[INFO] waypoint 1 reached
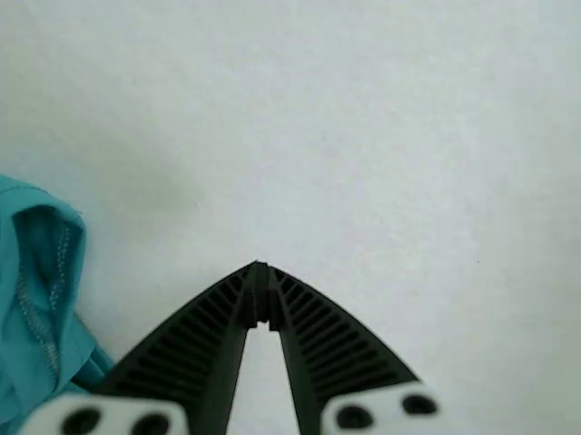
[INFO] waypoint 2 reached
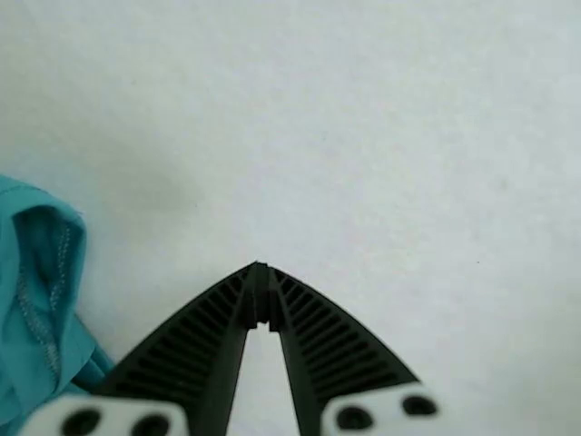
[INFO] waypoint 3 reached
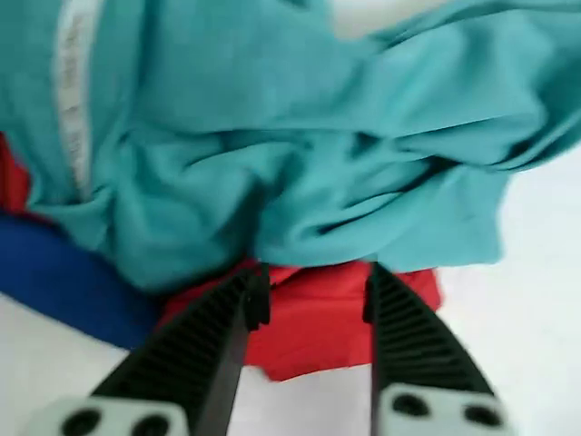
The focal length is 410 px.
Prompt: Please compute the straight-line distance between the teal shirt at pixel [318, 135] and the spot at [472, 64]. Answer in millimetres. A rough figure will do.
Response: Approx. 73 millimetres.

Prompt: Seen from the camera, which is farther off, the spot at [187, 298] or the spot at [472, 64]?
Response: The spot at [187, 298].

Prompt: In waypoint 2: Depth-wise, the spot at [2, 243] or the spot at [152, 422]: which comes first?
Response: The spot at [152, 422].

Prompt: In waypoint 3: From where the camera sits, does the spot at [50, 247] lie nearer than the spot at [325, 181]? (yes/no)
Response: No.

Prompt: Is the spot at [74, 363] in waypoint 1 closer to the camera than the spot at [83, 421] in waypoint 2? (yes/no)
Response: No.

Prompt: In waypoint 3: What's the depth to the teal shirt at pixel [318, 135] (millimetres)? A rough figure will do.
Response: Approx. 179 millimetres.

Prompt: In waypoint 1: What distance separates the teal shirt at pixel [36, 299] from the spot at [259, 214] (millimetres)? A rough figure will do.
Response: Approx. 90 millimetres.

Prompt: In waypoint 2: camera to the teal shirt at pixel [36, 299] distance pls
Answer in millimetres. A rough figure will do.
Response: Approx. 155 millimetres.

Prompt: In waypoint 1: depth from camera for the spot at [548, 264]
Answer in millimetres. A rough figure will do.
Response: Approx. 173 millimetres.

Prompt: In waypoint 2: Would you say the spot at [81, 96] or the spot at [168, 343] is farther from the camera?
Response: The spot at [81, 96].

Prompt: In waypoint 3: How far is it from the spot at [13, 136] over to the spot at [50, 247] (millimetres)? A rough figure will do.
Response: Approx. 55 millimetres.

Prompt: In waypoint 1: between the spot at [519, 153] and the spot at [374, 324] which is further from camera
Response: The spot at [374, 324].

